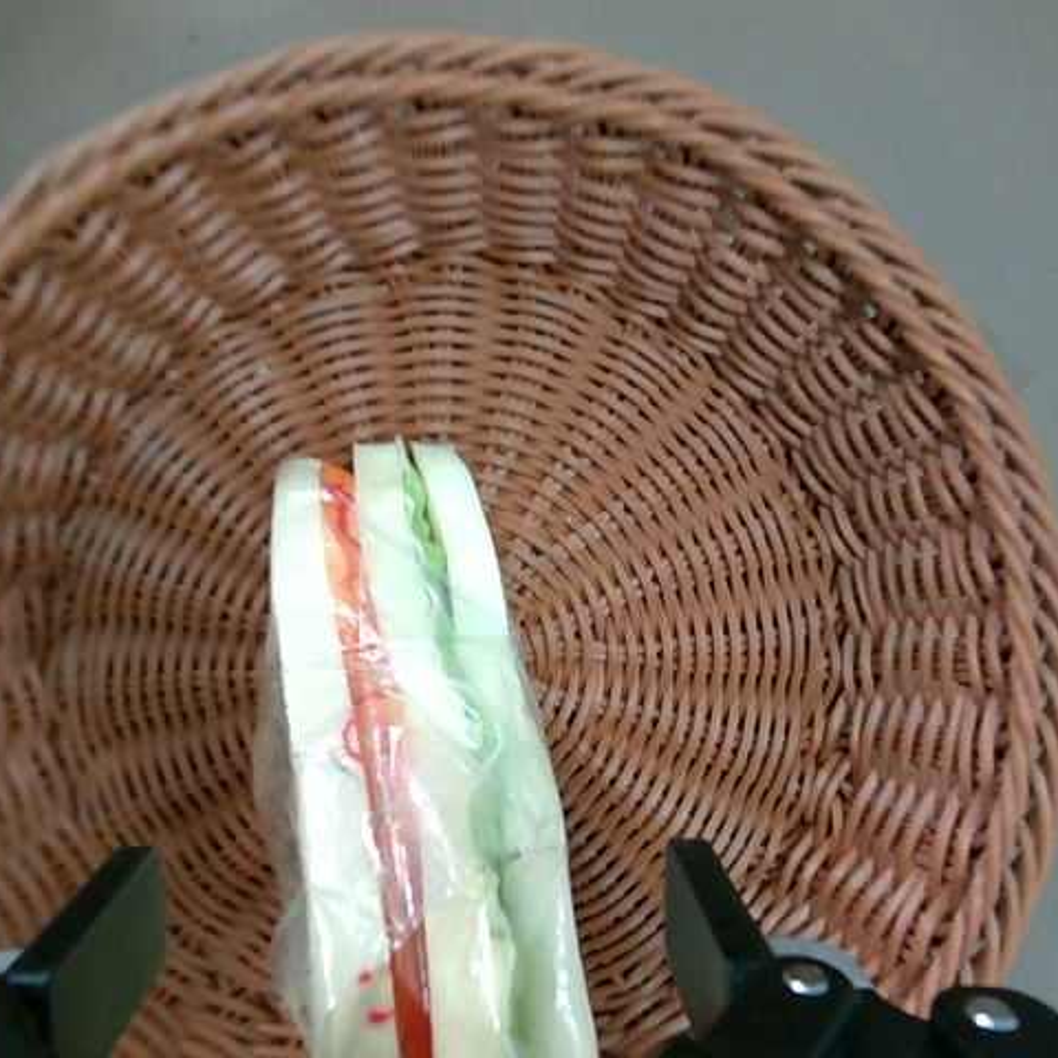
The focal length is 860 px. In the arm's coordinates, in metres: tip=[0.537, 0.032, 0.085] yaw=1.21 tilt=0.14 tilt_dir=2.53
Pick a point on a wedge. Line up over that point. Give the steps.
Wedge: at (413, 794)
Going straight down, the gripper lands at: (408, 815)
Offset right in the image ≈ 0.001 m
Offset up in the image ≈ 0.008 m
Image right, in the arm's axes = (cos(yaw), sin(yaw)) = (cos(1.21), sin(1.21)) = (0.353, 0.936)
Image up, in the arm's axes = (-sin(yaw), cos(yaw)) = (-0.936, 0.353)
Move = offset right × image right + offset up × image up = 0.001 × (0.353, 0.936) + 0.008 × (-0.936, 0.353) = (-0.007, 0.004) m
New position = tip + move = (0.537, 0.032) + (-0.007, 0.004) = (0.530, 0.036) m
Length of the move = √((-0.007)² + 0.004²) = 0.008 m
Already lined up (within 0.02 m)? 0.008 < 0.02, so yes
